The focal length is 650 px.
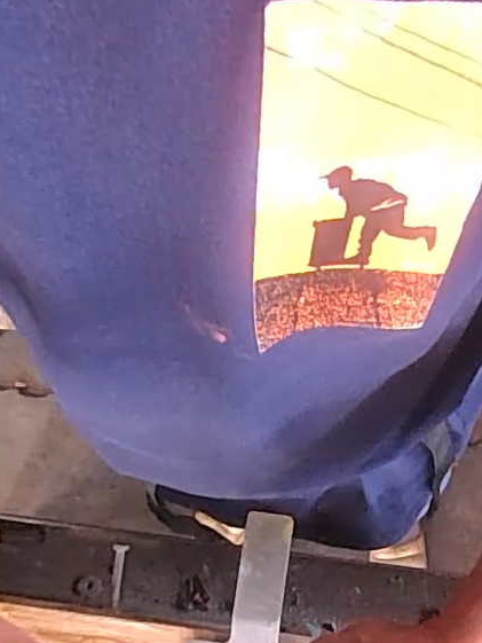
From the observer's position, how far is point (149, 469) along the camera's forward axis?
0.41m

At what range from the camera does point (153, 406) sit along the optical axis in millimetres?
342

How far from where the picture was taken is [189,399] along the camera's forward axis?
0.33 metres

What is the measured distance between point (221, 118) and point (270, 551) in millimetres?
284

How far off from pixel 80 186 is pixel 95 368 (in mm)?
106

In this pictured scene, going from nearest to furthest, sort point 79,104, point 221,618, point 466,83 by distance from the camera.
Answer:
point 466,83 < point 79,104 < point 221,618

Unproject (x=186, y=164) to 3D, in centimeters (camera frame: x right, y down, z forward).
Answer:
(-1.5, -4.7, 22.6)

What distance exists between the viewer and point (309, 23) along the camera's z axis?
0.18m

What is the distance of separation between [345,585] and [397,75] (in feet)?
1.32

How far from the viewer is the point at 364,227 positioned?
24.7 cm

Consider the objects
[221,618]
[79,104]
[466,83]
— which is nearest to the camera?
[466,83]

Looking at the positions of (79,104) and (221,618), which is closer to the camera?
(79,104)

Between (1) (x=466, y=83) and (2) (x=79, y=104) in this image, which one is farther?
(2) (x=79, y=104)

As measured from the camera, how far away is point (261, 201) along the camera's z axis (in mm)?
229

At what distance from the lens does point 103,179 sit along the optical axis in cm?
24.1

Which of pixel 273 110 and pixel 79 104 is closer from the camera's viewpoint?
pixel 273 110

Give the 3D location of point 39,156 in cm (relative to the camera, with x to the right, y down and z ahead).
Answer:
(-6.1, -4.9, 23.4)

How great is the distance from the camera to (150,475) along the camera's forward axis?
16.17 inches

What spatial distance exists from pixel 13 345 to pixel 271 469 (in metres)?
1.34

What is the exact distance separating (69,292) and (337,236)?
10.8 centimetres

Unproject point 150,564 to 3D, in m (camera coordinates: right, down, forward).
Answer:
(-0.073, 0.199, 0.524)

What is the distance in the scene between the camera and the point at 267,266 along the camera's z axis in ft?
0.85

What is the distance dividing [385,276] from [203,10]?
12.1 cm
